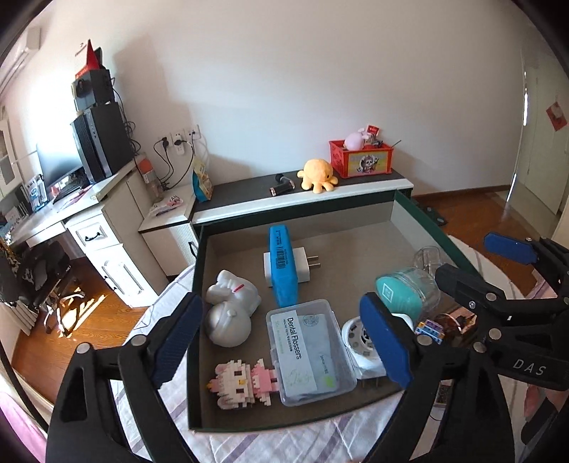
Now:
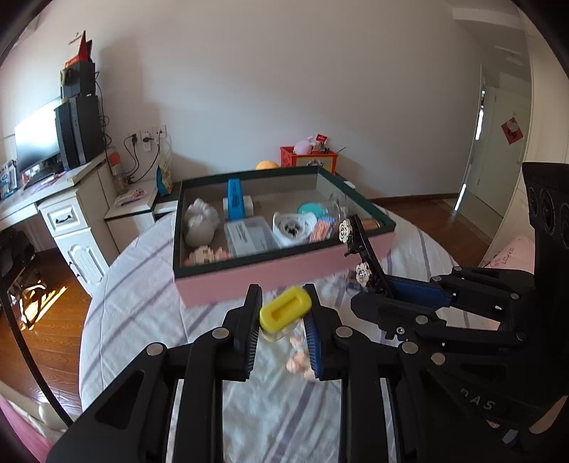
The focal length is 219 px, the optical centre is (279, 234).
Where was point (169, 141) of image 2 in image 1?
[203, 142]
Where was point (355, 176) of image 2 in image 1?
[410, 170]
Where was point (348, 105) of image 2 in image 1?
[398, 91]
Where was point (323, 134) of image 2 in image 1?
[375, 125]
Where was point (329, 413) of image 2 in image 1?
out of view
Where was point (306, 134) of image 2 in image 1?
[356, 126]
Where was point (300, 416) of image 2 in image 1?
out of view
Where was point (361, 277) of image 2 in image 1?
moved
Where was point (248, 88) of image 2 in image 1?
[286, 77]
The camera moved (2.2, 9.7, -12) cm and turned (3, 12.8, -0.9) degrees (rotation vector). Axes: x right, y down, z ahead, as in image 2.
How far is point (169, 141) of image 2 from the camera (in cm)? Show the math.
Same point in image 1: (203, 142)
Lens distortion: too large to triangulate
Depth by eye ≈ 113.9 cm
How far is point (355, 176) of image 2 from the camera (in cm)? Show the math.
Same point in image 1: (410, 170)
Lens distortion: too large to triangulate
Depth by eye ≈ 172.6 cm
